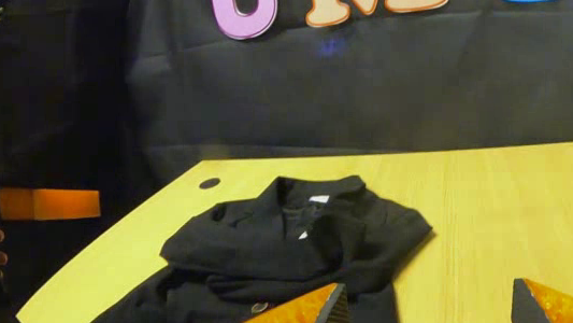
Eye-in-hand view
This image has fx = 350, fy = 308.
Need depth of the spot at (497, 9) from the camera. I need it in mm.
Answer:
Close to 608 millimetres.
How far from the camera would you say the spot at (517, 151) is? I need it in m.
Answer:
Close to 0.599 metres.
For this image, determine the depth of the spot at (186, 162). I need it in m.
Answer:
About 1.295 metres.
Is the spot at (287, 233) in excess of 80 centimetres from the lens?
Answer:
No.
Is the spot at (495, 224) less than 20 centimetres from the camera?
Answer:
No.
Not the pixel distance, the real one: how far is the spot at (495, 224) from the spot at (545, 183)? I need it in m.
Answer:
About 0.155 metres.
